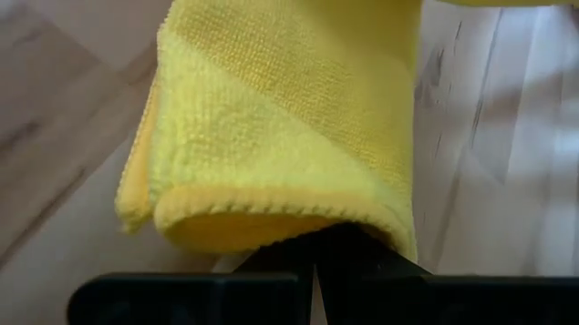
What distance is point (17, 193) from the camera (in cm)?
7.1

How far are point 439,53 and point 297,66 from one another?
11.5 cm

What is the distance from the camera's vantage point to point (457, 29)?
0.177 meters

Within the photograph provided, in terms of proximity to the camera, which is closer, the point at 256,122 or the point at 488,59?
the point at 256,122

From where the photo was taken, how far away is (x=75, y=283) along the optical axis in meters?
0.073

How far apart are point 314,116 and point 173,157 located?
1.61 inches

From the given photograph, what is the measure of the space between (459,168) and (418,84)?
0.049 meters

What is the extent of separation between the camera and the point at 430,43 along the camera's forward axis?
16.1cm

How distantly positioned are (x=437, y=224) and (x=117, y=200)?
0.130 meters

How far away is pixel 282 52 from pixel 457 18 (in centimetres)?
15.2

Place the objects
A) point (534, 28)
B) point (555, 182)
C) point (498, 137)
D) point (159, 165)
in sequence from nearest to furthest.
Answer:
1. point (159, 165)
2. point (498, 137)
3. point (555, 182)
4. point (534, 28)

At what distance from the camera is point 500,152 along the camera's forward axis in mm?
173

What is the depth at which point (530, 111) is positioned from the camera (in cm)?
20.1

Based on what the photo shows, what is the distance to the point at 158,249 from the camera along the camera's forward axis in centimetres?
8.6

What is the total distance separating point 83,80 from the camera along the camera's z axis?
0.082 m

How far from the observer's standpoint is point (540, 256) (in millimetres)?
171

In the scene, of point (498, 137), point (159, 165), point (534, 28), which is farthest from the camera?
point (534, 28)

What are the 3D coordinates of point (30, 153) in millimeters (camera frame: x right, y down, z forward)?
(-65, -2, 74)

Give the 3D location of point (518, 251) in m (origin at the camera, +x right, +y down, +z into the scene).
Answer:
(0.128, 0.050, 0.162)

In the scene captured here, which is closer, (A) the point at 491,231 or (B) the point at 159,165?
(B) the point at 159,165

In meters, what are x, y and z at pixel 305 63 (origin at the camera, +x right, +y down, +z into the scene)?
(0.005, -0.030, 0.090)

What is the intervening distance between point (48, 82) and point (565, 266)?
10.77 inches

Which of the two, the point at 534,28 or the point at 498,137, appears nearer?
the point at 498,137
